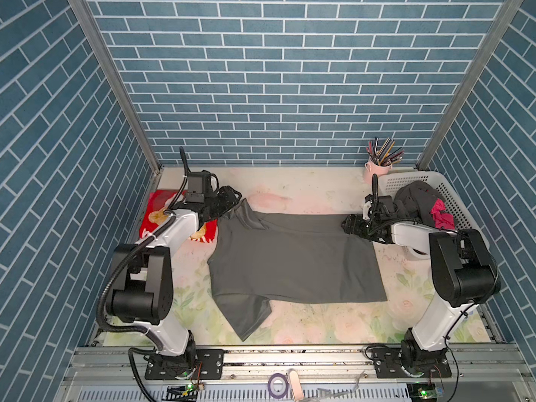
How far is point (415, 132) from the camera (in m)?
1.138
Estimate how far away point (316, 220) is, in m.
1.065
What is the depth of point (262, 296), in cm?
85.8
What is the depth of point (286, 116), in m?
1.074
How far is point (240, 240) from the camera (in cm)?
100.0
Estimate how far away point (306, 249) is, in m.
0.983
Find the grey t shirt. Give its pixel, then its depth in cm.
(258, 262), 94.6 cm
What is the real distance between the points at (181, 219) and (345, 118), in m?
0.744
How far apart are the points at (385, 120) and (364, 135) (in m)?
0.096
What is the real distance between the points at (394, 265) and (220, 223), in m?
0.633
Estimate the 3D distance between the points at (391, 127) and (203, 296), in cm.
93.8
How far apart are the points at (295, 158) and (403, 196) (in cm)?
47.4
